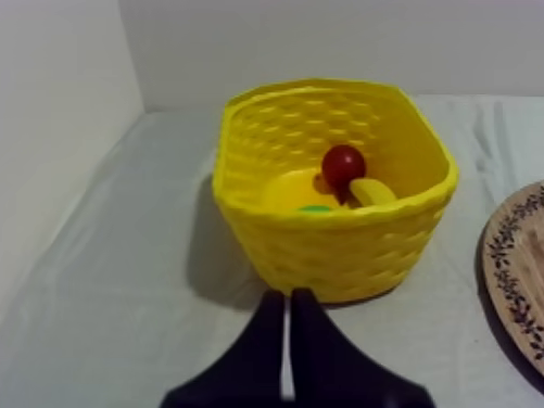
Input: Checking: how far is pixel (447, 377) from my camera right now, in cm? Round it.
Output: From where the picture was taken, pixel (447, 377) is about 28 cm away.
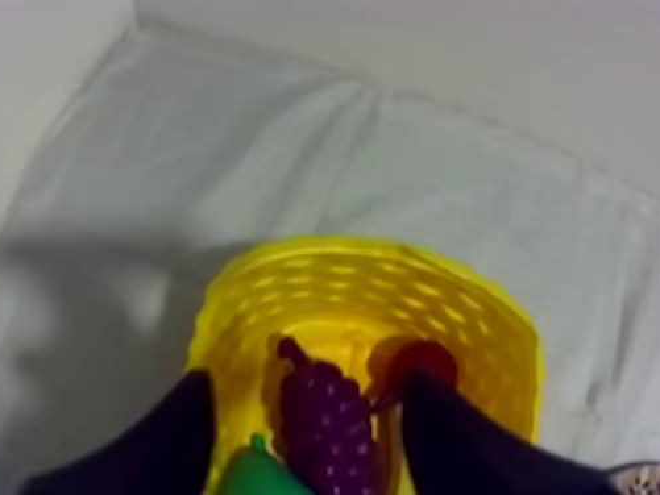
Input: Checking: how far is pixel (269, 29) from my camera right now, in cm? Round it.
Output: From where the picture was taken, pixel (269, 29) is about 47 cm away.
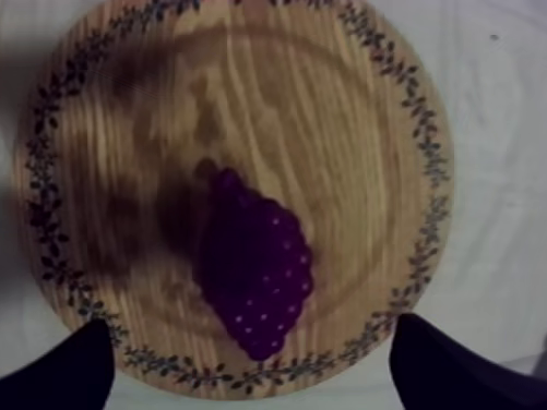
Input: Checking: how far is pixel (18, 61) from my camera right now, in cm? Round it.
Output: From where the picture was taken, pixel (18, 61) is about 25 cm away.
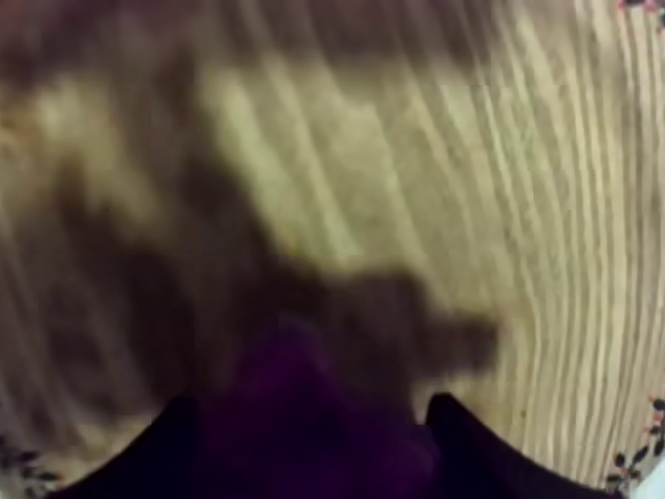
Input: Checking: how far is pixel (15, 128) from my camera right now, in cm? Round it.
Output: From where the picture was taken, pixel (15, 128) is about 14 cm away.
